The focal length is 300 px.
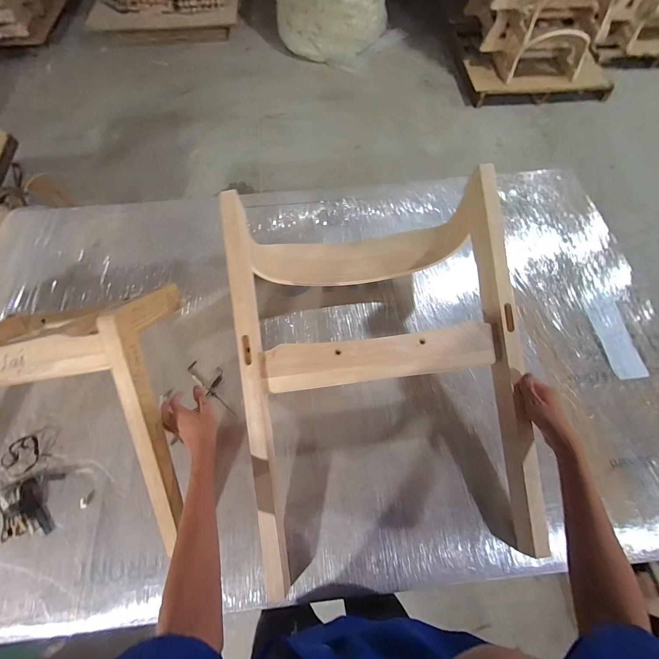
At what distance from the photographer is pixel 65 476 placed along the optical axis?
0.630 m

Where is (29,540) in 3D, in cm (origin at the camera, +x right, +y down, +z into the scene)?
(-58.5, 41.1, 58.0)

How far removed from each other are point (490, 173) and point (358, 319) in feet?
1.331

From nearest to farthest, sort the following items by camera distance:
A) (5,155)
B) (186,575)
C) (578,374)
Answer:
1. (186,575)
2. (578,374)
3. (5,155)

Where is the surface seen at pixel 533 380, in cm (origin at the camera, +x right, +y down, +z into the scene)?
(36.6, 9.3, 53.5)

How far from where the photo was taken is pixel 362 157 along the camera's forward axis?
209.9cm

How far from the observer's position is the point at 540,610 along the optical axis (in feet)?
3.549

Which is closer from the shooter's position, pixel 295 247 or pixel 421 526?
pixel 421 526

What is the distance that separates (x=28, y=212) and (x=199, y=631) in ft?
3.831

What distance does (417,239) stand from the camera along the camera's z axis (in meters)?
0.785

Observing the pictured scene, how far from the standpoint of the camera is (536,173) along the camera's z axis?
977 mm

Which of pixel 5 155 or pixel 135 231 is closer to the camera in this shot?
pixel 135 231

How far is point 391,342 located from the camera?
0.563m

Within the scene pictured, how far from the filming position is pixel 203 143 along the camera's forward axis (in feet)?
7.315

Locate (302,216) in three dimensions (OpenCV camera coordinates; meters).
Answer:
(-0.084, -0.346, 0.908)

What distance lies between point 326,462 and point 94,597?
49.1 cm

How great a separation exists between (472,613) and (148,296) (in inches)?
61.29

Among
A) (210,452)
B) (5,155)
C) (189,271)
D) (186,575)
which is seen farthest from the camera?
(5,155)

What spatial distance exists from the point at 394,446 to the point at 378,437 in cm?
3.7

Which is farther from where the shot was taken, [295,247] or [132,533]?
[295,247]

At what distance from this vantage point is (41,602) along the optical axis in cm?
55.2

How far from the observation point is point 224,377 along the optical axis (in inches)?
27.40

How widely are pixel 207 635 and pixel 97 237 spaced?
38.07 inches
